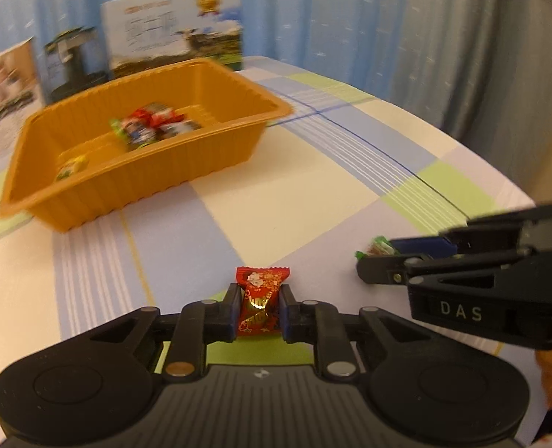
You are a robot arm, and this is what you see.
From the lens, the spot at (299, 133) is about 0.332 meters away.
From the lens, the spot at (83, 238) is about 0.198 meters away.
From the lens, the spot at (38, 327) is about 0.137 meters away.
From the lens, the spot at (88, 176) is about 0.160 meters away.
From the lens, the spot at (152, 447) is about 0.034 meters away.
From the lens, the spot at (210, 22) is about 0.424 meters away.
The z-distance from the camera to the spot at (58, 300) is 0.156 meters.
